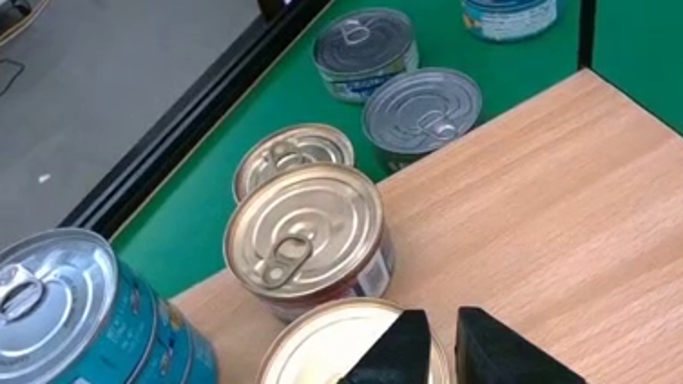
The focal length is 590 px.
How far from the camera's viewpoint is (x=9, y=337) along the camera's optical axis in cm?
23.9

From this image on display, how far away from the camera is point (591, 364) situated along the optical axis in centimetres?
25.5

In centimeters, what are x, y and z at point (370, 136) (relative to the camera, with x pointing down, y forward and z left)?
(-3.8, 41.6, -2.1)

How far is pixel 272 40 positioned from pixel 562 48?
0.861 feet

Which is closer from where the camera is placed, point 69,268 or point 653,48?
point 69,268

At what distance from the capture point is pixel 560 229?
307mm

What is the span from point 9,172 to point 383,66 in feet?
6.179

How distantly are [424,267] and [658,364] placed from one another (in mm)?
124

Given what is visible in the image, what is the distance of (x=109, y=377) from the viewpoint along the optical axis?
0.761ft

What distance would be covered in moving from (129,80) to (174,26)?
11.70 inches

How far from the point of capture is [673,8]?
0.458m

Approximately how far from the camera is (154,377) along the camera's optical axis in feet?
0.826

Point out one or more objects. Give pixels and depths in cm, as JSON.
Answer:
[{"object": "gold-lidded tin", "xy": [308, 240], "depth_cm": 29.2}, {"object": "blue-labelled tin", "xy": [57, 345], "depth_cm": 23.0}]

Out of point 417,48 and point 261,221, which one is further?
point 417,48

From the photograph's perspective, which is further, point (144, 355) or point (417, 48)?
point (417, 48)

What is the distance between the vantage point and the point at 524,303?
285mm

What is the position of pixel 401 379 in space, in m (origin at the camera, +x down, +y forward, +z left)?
(0.025, 0.076, -0.008)

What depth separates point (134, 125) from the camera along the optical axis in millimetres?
1941
